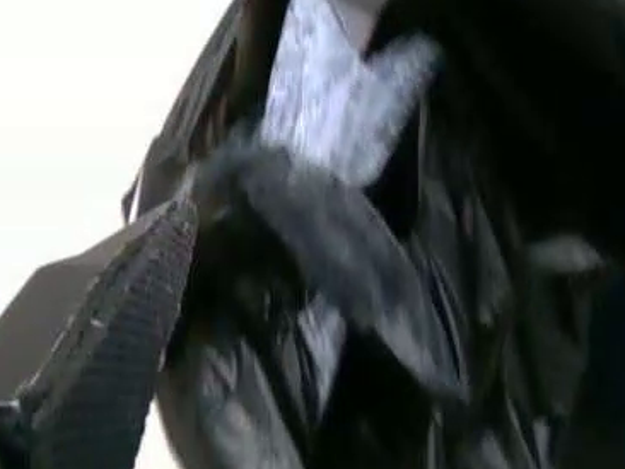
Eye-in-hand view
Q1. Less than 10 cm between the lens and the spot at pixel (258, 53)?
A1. Nope

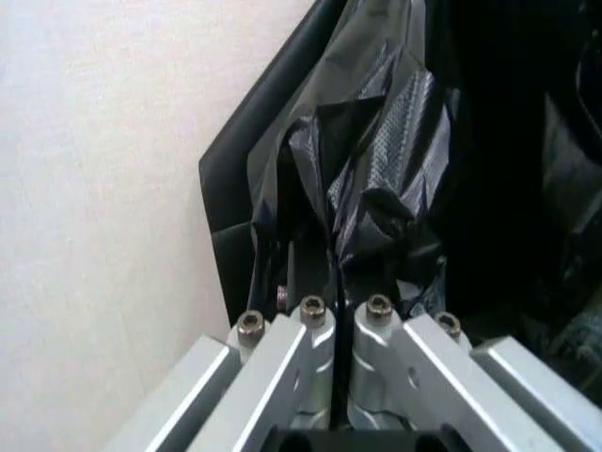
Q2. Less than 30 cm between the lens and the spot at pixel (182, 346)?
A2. Yep

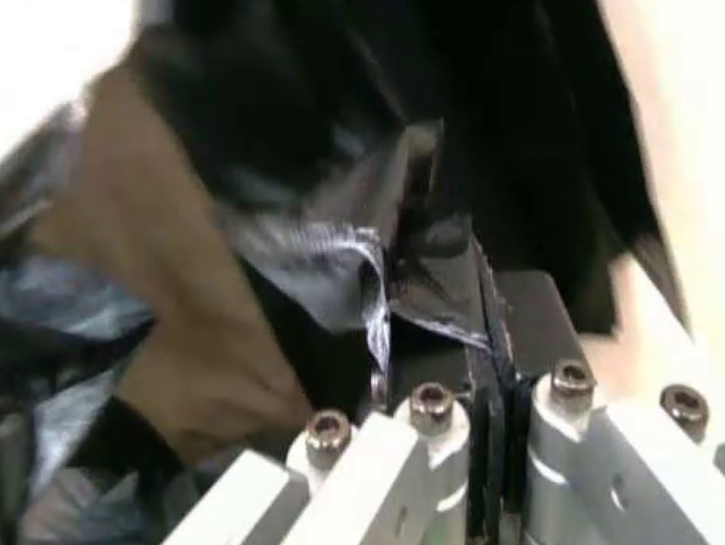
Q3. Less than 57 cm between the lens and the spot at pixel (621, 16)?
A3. Yep

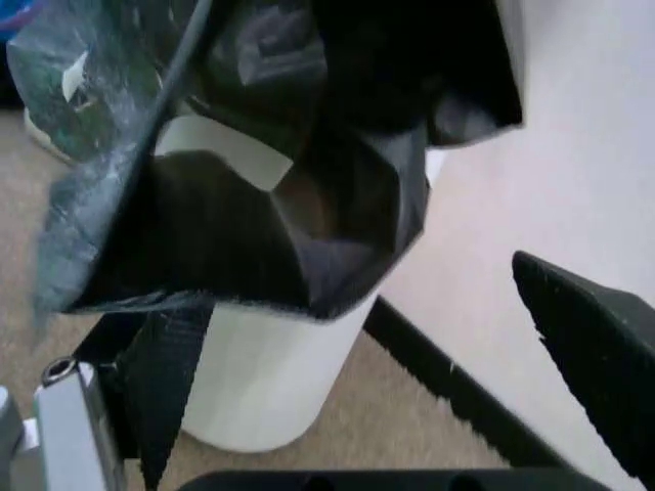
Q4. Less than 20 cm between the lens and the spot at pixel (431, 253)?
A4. Nope

